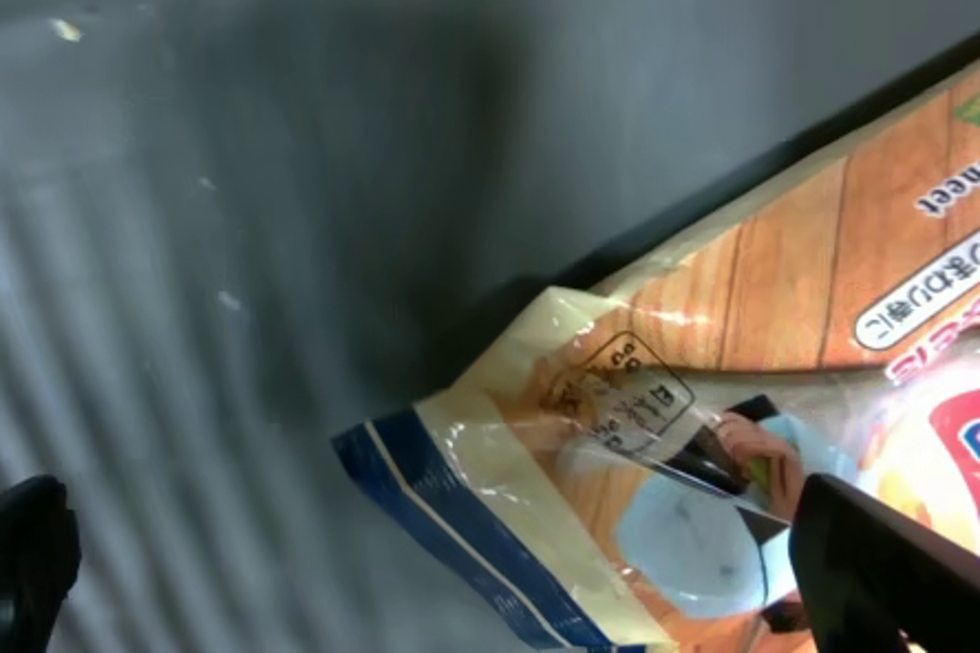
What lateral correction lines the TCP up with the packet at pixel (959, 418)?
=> I'd say 0.086 metres to the right.
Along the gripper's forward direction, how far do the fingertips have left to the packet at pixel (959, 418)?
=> Close to 0.022 metres.
